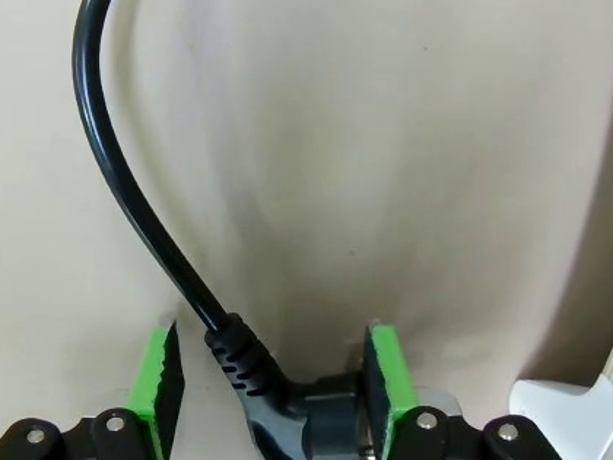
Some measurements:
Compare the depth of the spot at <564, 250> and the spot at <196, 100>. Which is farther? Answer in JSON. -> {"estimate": "spot at <564, 250>"}
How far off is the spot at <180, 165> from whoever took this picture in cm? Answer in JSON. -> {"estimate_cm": 14.7}
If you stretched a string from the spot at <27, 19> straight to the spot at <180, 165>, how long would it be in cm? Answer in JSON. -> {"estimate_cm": 6.3}
